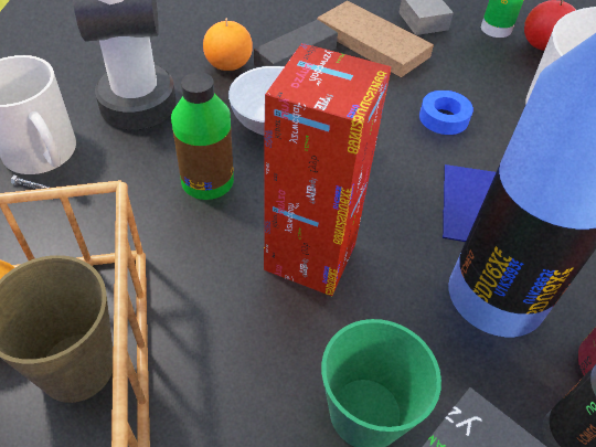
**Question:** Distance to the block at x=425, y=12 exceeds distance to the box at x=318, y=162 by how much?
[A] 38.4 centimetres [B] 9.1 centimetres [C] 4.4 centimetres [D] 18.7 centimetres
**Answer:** A

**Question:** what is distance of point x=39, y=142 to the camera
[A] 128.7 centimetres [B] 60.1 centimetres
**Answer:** B

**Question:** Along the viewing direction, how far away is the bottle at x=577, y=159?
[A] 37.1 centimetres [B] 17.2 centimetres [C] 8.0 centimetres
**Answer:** A

